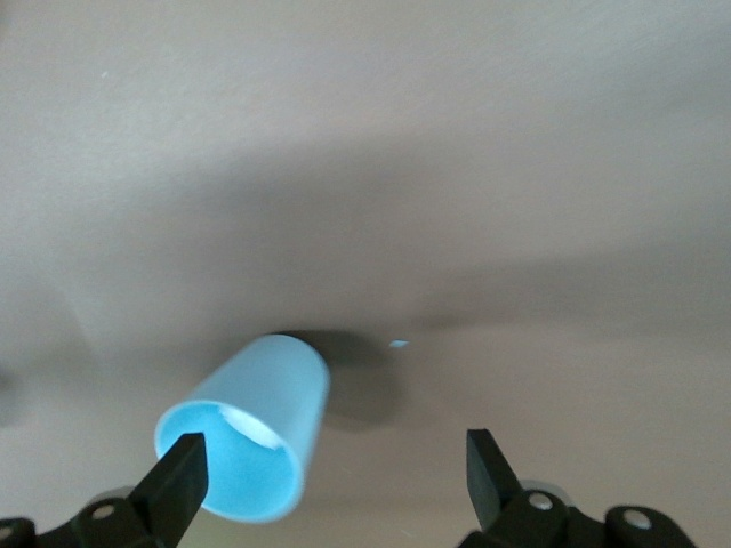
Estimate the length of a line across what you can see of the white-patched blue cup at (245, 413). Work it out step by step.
True size ≈ 7.0 cm
Opposite edges: (212, 373), (304, 484)
Apparent size = sqrt((304 - 212)^2 + (484 - 373)^2) = 144 px
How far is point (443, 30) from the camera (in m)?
0.194
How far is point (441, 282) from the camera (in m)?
0.242
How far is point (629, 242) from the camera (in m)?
0.216
